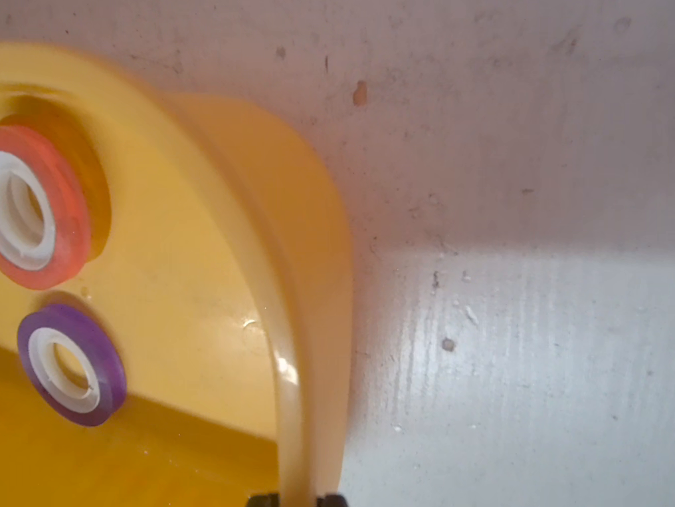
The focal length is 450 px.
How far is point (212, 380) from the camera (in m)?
0.175
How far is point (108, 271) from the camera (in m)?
0.176
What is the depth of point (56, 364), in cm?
19.6
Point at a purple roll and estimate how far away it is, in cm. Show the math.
Position in the image: (55, 327)
Endpoints: (42, 308), (104, 421)
Span in the image = √((104 - 42)² + (421 - 308)²) = 129 px
Actual span ≈ 5.1 cm
Distance from the camera = focal length × actual span / span in the image = 450 × 5.1 / 129 = 17.8 cm
